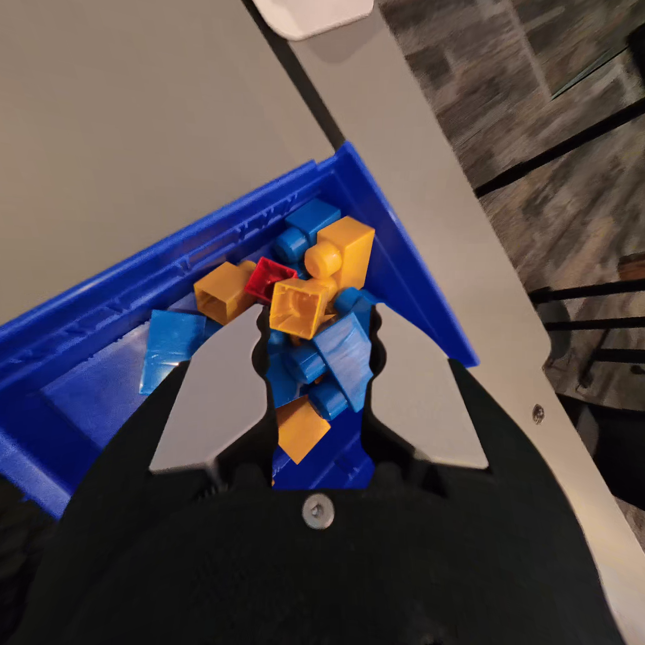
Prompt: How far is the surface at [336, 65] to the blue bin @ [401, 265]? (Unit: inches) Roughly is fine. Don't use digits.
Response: Eleven inches

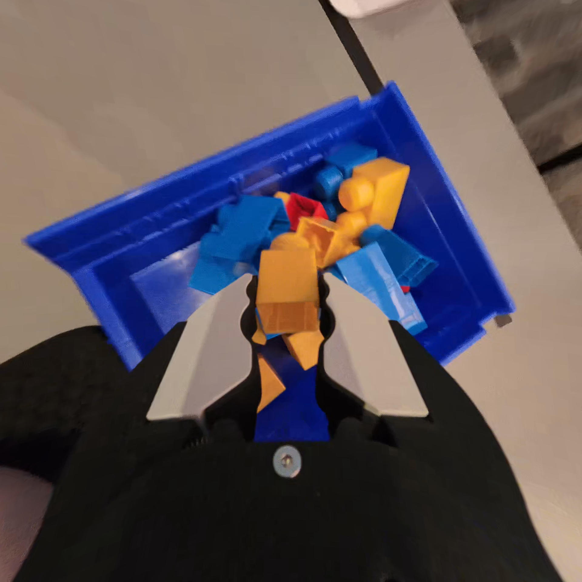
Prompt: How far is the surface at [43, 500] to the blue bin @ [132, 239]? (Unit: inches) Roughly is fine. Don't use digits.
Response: Nine inches

